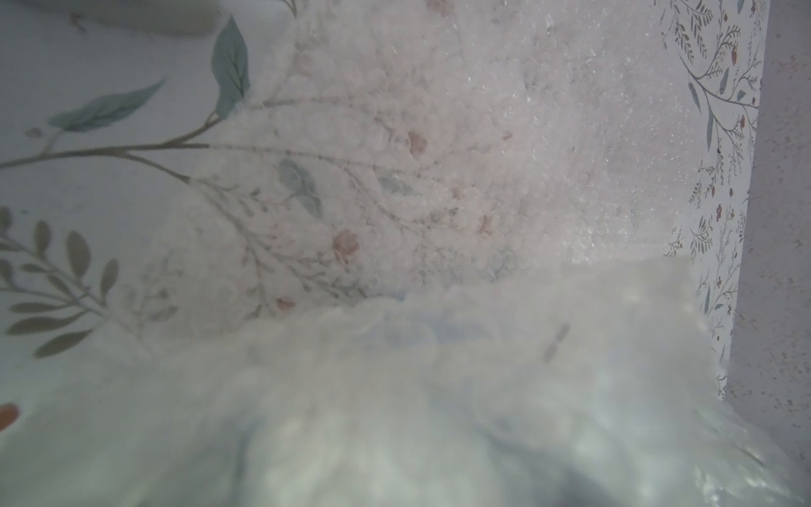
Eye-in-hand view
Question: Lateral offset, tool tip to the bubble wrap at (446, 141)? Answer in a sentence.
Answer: Measured sideways from the fingers, the position of the bubble wrap at (446, 141) is 2.9 centimeters to the right.

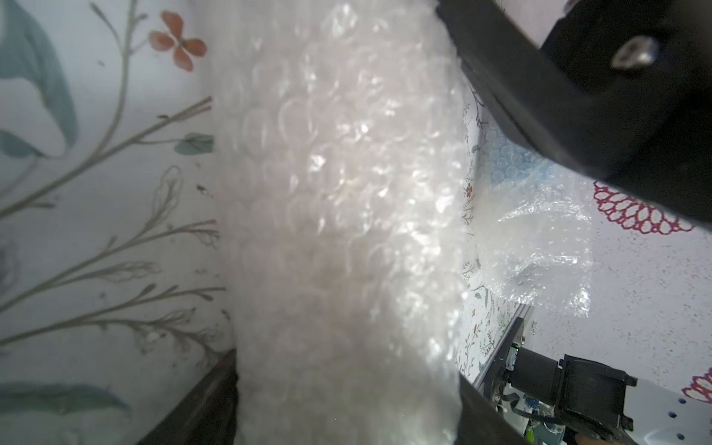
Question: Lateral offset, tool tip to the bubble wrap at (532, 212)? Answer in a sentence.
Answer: Measured sideways from the fingers, the position of the bubble wrap at (532, 212) is 16.8 centimeters to the right.

